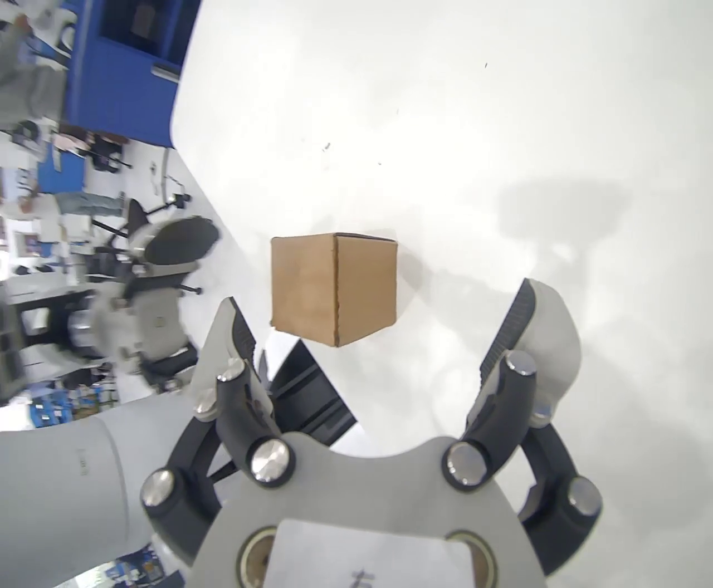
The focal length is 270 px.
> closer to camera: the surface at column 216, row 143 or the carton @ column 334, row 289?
The carton @ column 334, row 289.
